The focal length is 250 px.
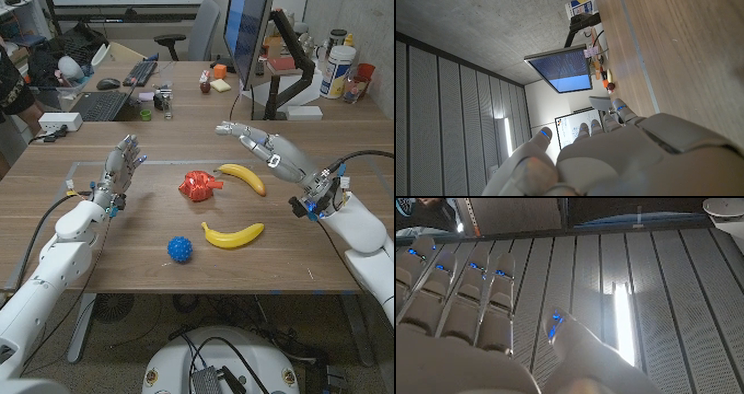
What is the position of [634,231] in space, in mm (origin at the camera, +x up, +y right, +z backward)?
(476, 478, -2181)

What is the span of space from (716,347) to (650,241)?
2.761ft

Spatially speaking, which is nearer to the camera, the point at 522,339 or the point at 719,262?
the point at 522,339

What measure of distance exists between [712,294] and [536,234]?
1274mm

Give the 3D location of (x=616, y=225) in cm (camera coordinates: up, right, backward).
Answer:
(51.9, 34.0, -215.1)

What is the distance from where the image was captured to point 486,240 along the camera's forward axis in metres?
2.205

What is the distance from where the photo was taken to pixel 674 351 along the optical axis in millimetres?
1523

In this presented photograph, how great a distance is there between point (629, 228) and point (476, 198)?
1.260 meters

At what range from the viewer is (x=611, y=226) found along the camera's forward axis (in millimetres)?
2150

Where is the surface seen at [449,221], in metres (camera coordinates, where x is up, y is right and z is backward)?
(0.601, -1.050, -2.004)

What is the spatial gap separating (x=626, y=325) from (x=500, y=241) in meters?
1.243

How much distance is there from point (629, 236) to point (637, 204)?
9.32 inches

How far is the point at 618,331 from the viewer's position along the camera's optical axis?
158.6 cm

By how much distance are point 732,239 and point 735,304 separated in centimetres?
55.6

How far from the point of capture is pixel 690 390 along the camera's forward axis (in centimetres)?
138.9

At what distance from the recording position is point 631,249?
2.062m

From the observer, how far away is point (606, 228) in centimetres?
215.6

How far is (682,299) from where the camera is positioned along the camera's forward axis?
1745 mm

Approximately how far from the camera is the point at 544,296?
177.6cm
